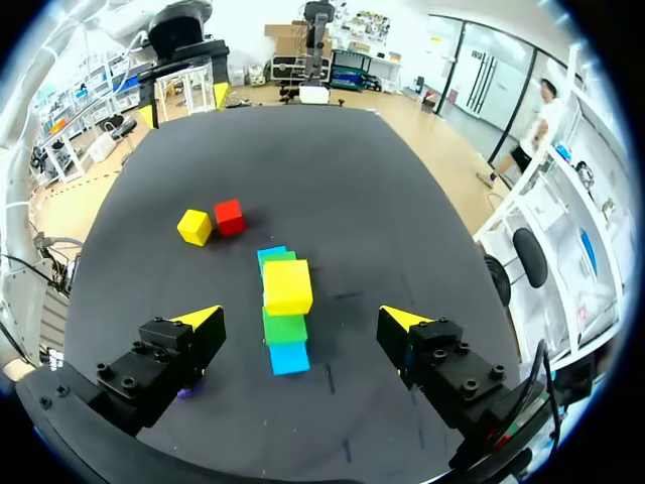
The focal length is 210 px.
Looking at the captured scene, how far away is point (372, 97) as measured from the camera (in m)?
3.015

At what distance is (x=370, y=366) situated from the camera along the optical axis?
17.9 centimetres

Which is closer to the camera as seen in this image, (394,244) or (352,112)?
(394,244)

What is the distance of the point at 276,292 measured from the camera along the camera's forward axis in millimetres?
128

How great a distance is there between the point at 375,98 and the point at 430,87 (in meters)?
1.893

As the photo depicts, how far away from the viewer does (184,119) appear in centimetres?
45.2

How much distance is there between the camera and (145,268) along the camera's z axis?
0.212m

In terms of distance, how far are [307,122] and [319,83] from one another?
2218mm

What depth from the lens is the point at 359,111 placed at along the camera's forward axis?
1.778 feet

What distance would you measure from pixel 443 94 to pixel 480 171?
2079 mm

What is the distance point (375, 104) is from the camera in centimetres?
277.0

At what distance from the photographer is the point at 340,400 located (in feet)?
0.512

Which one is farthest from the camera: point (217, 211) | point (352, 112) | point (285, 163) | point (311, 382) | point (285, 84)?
point (285, 84)

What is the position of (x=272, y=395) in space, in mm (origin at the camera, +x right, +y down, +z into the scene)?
(-34, 149, 155)

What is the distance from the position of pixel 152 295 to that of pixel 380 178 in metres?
0.387

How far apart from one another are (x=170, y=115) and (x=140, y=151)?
2826mm

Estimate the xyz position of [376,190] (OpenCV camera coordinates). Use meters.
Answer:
(0.110, -0.074, 0.332)

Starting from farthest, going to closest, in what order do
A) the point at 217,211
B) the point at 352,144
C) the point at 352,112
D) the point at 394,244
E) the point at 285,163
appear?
the point at 352,112, the point at 352,144, the point at 285,163, the point at 394,244, the point at 217,211

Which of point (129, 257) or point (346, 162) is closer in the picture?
point (129, 257)

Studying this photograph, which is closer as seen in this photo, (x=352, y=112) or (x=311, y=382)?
(x=311, y=382)

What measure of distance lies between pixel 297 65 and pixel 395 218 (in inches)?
137.59

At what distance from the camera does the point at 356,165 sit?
0.366 metres

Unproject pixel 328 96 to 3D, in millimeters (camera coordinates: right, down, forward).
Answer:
(208, -1513, 1962)
